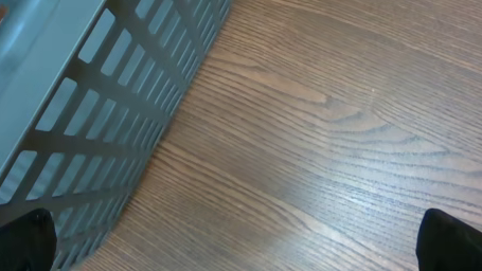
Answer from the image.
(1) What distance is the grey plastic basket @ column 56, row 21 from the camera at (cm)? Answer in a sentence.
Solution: As far as I can tell, the grey plastic basket is 13.0 centimetres from the camera.
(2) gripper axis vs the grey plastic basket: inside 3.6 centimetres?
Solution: No.
